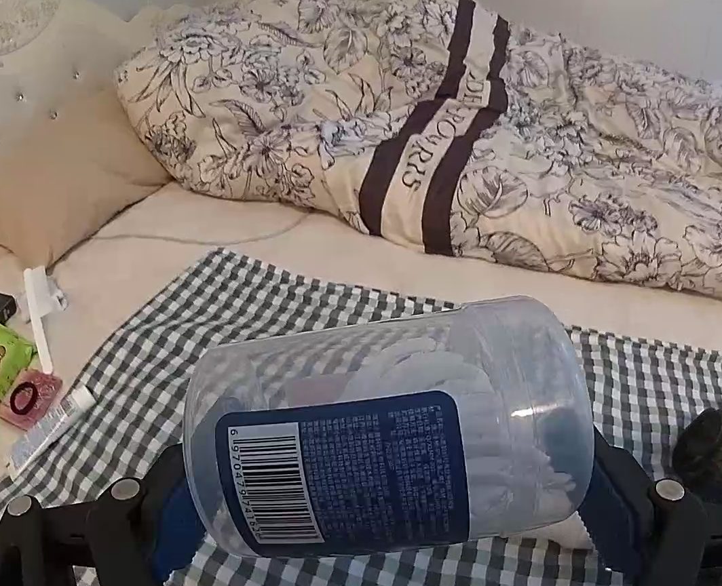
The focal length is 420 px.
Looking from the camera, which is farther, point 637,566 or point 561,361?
point 561,361

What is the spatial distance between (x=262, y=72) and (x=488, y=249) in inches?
19.35

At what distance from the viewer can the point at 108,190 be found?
0.599 meters

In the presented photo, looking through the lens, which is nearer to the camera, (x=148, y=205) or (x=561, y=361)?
(x=561, y=361)

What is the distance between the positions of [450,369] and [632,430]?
29.3 centimetres

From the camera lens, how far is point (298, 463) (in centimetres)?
8.0

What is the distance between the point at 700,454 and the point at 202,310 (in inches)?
18.12

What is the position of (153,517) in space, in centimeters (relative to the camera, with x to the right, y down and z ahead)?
(-4.5, 4.6, 7.1)

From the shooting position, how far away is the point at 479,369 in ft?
0.277

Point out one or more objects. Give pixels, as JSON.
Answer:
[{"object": "clear jar", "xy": [386, 423]}]

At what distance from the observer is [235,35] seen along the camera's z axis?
25.28 inches

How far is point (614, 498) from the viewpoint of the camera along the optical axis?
69 mm

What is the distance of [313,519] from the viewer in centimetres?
7.9

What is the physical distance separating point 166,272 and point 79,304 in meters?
0.121

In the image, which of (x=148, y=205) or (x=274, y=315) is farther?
(x=148, y=205)

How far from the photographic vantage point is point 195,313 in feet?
1.309

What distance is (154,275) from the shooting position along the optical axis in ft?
1.545

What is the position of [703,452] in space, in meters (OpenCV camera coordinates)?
(0.246, 0.119, 0.211)
